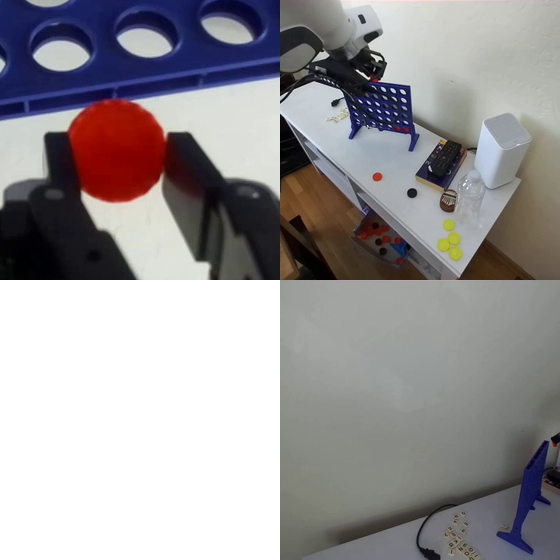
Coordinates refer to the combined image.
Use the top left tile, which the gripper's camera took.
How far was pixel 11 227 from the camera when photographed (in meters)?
0.120

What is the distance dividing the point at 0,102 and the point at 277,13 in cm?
11.7

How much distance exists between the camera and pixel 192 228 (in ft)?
0.493

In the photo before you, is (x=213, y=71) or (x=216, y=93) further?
(x=216, y=93)

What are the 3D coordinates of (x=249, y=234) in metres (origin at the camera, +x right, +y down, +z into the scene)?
(0.019, 0.017, 0.111)

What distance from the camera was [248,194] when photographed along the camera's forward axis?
13.4 cm

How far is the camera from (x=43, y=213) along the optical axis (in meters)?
0.119

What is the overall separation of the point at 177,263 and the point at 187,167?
33.6 cm

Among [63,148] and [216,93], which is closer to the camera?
[63,148]

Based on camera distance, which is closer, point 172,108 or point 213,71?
point 213,71

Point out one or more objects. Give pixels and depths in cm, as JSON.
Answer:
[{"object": "solid red-orange disc", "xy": [117, 150], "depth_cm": 16.3}]

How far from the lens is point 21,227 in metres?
0.121

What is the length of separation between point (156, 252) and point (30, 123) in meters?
0.145

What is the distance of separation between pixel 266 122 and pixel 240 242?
0.526 meters

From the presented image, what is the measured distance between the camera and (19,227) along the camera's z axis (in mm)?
121

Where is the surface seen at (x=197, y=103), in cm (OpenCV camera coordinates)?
(5.5, -3.7, 58.2)

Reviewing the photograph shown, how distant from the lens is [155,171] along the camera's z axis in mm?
166

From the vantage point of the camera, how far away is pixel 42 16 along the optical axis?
218 mm
